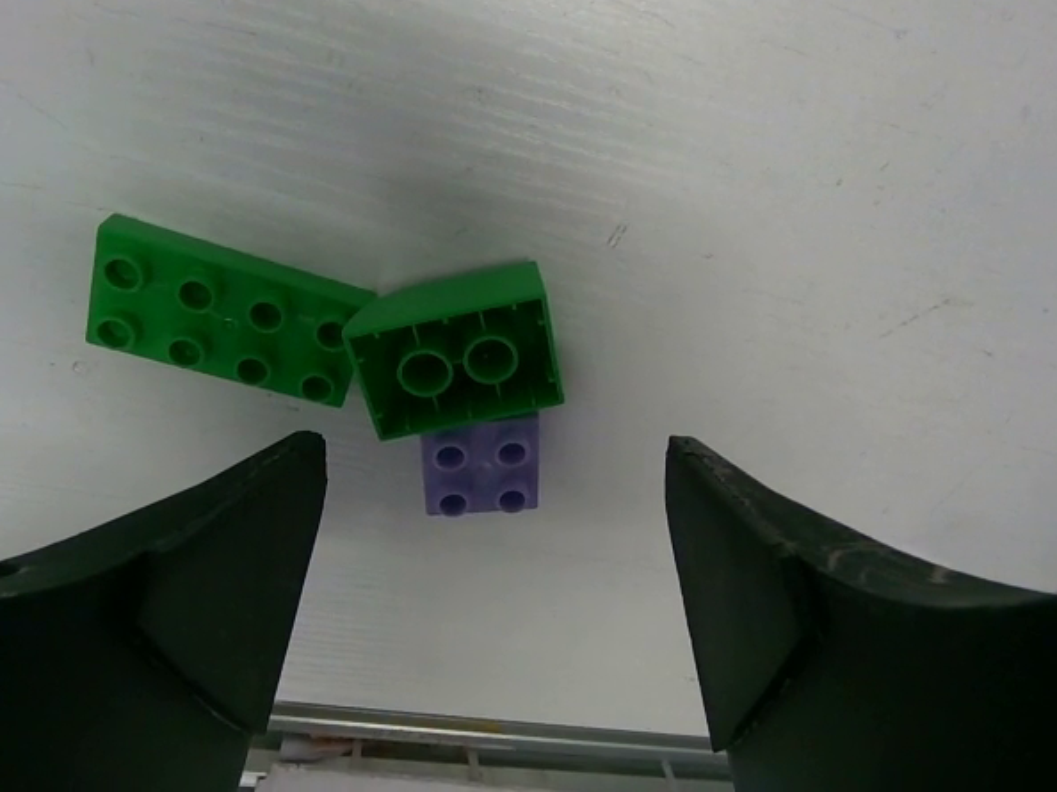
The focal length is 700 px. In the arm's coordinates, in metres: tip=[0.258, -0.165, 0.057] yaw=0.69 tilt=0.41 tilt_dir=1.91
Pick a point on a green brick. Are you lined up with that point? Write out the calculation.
Green brick: at (193, 303)
Spot straight below the gripper: (481, 390)
Offset right in the image: about -0.066 m
Offset up in the image: about 0.022 m
Image right, in the arm's axes = (cos(yaw), sin(yaw)) = (cos(0.69), sin(0.69)) = (0.771, 0.637)
Image up, in the arm's axes = (-sin(yaw), cos(yaw)) = (-0.637, 0.771)
Move = offset right * image right + offset up * image up = -0.066 * (0.771, 0.637) + 0.022 * (-0.637, 0.771) = (-0.065, -0.025) m
Goal = tip + move = (0.258, -0.165) + (-0.065, -0.025) = (0.193, -0.190) m
Length of the move = sqrt((-0.065)^2 + (-0.025)^2) = 0.070 m
Lined up (within 0.02 m)? 0.070 >= 0.02, so no
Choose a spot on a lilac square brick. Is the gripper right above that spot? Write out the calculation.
Lilac square brick: at (481, 467)
Spot straight below the gripper: (481, 390)
Offset right in the image: about -0.001 m
Offset up in the image: about -0.024 m
Image right, in the arm's axes = (cos(yaw), sin(yaw)) = (cos(0.69), sin(0.69)) = (0.771, 0.637)
Image up, in the arm's axes = (-sin(yaw), cos(yaw)) = (-0.637, 0.771)
Move = offset right * image right + offset up * image up = -0.001 * (0.771, 0.637) + (-0.024) * (-0.637, 0.771) = (0.015, -0.019) m
Goal = tip + move = (0.258, -0.165) + (0.015, -0.019) = (0.273, -0.184) m
Length of the move = sqrt(0.015^2 + (-0.019)^2) = 0.024 m
Lined up (within 0.02 m)? 0.024 >= 0.02, so no
